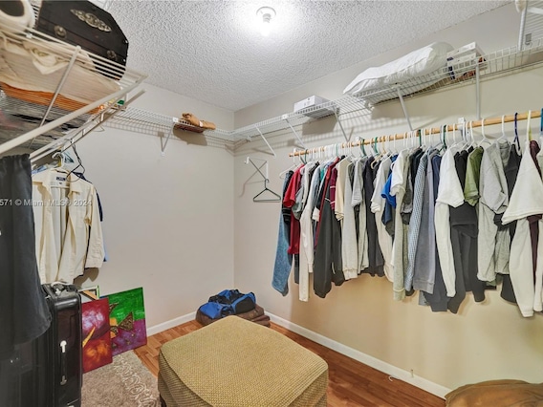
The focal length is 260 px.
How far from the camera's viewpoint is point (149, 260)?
253 cm

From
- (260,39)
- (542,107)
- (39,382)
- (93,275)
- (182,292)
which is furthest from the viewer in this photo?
(182,292)

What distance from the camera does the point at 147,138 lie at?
2.52 metres

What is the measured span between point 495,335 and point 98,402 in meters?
2.41

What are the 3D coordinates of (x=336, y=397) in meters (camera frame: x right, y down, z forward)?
(0.43, 1.29, 1.74)

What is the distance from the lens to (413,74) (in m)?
1.49

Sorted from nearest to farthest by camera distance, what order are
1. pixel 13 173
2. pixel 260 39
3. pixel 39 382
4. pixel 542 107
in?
1. pixel 13 173
2. pixel 39 382
3. pixel 542 107
4. pixel 260 39

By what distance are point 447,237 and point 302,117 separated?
1.63 m

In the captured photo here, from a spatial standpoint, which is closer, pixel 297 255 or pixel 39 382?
pixel 39 382

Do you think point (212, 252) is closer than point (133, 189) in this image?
No

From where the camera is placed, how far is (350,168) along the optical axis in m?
1.75

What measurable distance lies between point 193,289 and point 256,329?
1522mm

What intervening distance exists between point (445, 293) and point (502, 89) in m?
1.25

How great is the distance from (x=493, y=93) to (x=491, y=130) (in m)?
0.23

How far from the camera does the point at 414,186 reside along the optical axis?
1.46 m

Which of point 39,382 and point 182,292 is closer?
point 39,382

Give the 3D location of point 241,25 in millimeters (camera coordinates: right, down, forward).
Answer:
(-189, -1127, 1671)

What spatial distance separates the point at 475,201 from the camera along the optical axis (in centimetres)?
130

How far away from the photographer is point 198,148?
9.50 ft

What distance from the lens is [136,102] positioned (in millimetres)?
2434

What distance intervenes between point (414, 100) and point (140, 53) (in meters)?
2.06

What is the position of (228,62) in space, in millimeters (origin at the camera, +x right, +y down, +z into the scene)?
(-349, -1135, 2131)

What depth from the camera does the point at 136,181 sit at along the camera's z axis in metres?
2.45
